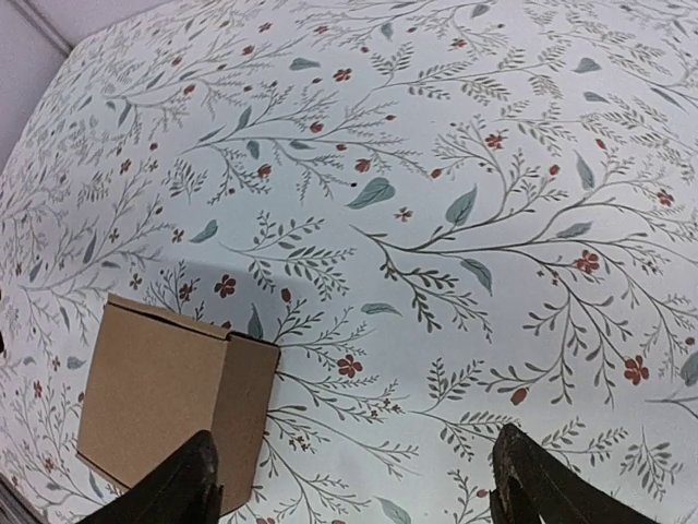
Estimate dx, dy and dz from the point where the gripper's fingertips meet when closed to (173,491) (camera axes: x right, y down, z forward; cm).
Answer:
(-4.0, -0.2, -2.9)

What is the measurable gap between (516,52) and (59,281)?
48.8 cm

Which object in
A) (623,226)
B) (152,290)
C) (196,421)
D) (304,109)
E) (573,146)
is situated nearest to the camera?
(196,421)

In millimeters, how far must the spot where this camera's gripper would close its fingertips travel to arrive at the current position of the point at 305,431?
130

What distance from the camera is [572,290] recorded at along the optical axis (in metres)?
0.20

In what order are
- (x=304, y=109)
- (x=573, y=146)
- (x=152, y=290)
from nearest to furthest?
(x=573, y=146)
(x=152, y=290)
(x=304, y=109)

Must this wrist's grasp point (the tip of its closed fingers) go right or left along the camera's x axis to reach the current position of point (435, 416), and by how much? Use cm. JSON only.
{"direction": "right", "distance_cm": 4.7}

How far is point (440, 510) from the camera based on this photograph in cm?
17.6

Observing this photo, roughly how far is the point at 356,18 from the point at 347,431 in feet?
1.20

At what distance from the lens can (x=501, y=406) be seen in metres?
0.19

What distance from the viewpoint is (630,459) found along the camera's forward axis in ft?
0.52

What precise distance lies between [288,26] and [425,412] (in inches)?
14.97

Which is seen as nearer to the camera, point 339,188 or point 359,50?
point 339,188

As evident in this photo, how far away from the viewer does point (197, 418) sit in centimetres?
16.3

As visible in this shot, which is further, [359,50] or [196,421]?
[359,50]

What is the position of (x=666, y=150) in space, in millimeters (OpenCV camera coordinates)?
(248, -86, 209)

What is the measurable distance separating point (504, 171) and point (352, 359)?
15.9 cm

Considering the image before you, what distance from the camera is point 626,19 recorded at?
257 mm

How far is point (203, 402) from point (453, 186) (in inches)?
7.84

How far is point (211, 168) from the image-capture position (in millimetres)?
293

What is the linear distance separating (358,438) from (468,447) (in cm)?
6.4

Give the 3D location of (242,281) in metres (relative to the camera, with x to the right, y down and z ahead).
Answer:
(-0.075, 0.015, 0.251)

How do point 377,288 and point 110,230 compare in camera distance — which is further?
point 110,230

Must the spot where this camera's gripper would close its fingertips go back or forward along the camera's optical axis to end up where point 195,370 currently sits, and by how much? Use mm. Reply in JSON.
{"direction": "forward", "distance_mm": 78}

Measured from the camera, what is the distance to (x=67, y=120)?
408mm

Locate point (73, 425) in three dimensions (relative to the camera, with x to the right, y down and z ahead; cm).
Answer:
(-24.8, 14.8, 24.6)

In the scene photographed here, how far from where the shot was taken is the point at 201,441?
8.4 centimetres
